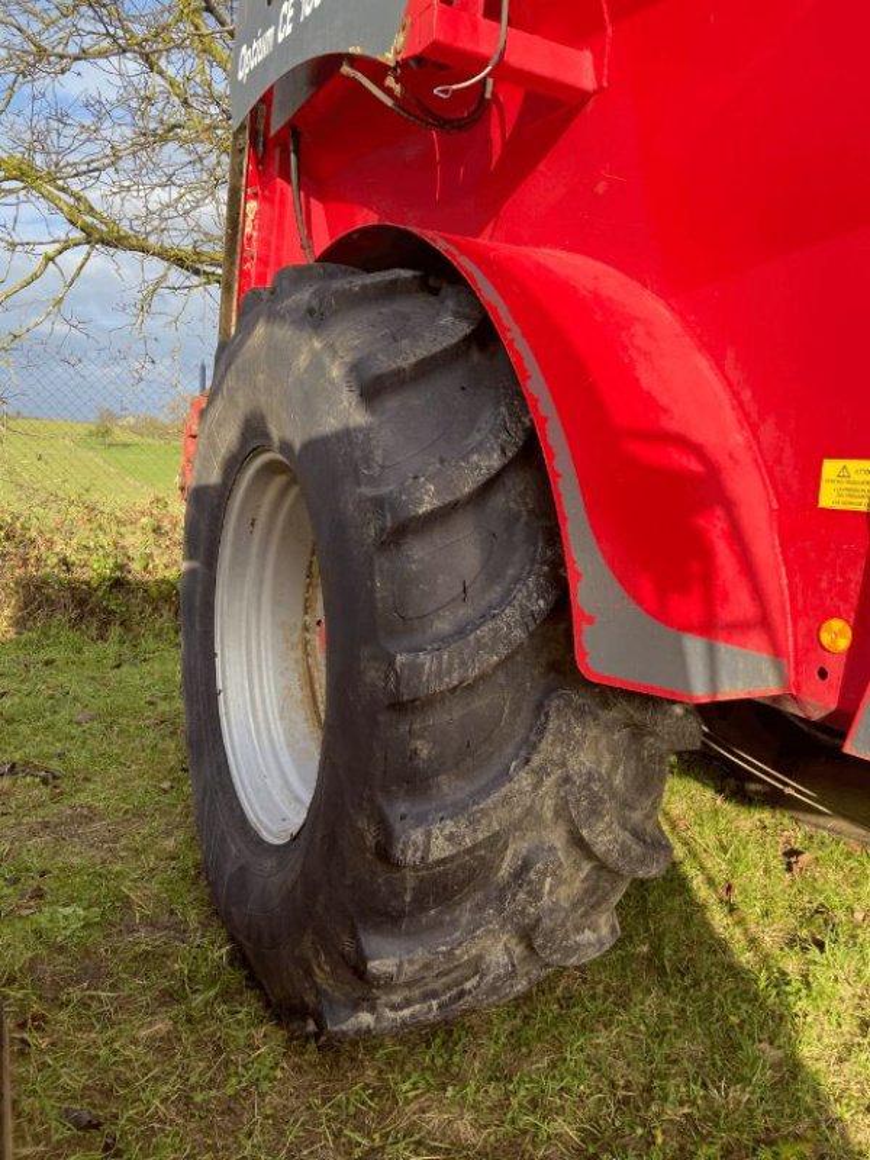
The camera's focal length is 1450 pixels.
Q: What's the camera's distance to the large tractor tire? Reply in plain English.
A: The depth of the large tractor tire is 3.06 m.
Q: how long is the thing, the large tractor tire
Reply in plain English.
A: The length of the large tractor tire is about 1.68 m.
